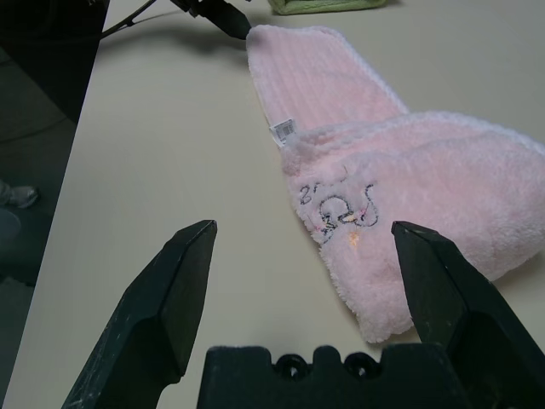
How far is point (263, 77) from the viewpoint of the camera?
336mm

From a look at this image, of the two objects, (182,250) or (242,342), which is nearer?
(182,250)

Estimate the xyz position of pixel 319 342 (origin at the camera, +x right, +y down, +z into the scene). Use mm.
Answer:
(27, 71, 174)

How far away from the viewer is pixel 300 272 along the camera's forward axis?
0.201m

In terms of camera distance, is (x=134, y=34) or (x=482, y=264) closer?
(x=482, y=264)

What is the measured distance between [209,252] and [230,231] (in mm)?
105

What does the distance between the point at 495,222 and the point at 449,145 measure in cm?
5.7

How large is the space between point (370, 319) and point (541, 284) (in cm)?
10.9

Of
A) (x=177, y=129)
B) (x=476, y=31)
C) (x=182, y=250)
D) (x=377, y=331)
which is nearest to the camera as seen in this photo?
(x=182, y=250)

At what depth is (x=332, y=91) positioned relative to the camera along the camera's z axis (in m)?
0.312

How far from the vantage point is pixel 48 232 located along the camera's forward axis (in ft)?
1.428

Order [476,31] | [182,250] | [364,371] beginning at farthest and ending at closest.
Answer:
[476,31] > [182,250] > [364,371]

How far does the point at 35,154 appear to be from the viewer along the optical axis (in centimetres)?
138.3

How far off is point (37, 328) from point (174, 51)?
0.330 metres

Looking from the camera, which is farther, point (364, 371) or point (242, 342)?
point (242, 342)

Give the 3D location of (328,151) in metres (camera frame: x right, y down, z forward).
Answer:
(0.044, -0.040, 0.244)

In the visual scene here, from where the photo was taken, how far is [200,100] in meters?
0.324

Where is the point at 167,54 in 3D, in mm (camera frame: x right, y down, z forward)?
(-117, -177, 389)

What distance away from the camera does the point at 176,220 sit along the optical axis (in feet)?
0.748

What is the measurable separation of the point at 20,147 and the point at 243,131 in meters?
1.537

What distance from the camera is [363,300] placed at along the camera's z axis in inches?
6.96

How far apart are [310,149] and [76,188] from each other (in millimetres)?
176

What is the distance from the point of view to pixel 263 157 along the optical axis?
10.54 inches
